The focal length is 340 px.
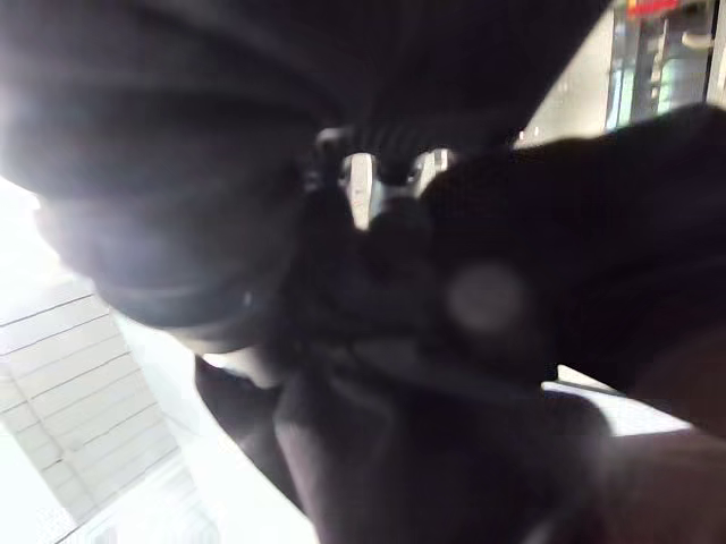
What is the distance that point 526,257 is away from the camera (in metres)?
0.07

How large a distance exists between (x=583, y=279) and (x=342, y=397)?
5.5cm

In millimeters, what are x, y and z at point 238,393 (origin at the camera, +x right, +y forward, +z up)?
(-27, 80, -25)

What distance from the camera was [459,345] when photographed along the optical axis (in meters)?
0.07

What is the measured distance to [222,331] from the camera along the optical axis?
0.06 metres

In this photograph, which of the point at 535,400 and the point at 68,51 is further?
the point at 535,400

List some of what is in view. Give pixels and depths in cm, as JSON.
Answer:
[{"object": "black garment", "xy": [477, 295], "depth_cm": 7.0}]

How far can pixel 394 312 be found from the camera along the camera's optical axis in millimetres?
68

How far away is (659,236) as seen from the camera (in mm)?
67

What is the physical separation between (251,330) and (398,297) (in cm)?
2.9

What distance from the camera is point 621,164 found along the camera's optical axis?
0.07m

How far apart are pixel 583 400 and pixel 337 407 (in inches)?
1.93

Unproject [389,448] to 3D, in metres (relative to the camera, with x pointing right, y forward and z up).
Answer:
(0.006, 0.062, -0.029)

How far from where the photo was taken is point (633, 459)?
0.07 m

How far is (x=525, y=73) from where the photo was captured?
50mm

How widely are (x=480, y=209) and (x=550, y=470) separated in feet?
0.17

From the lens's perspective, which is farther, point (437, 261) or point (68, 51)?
point (437, 261)
